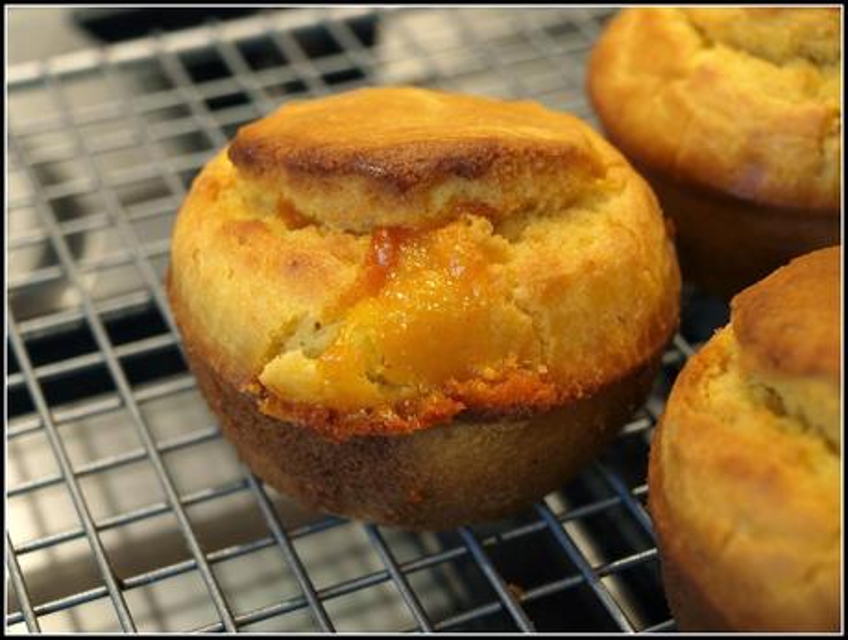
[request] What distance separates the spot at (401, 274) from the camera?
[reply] 268 mm
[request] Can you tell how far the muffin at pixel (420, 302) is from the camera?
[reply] 265 mm
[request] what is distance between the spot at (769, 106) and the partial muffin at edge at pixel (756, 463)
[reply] 92 mm
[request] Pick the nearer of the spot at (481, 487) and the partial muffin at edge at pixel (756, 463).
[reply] the partial muffin at edge at pixel (756, 463)
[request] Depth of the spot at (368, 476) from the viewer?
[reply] 279 mm
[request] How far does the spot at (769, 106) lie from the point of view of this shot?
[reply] 311 mm
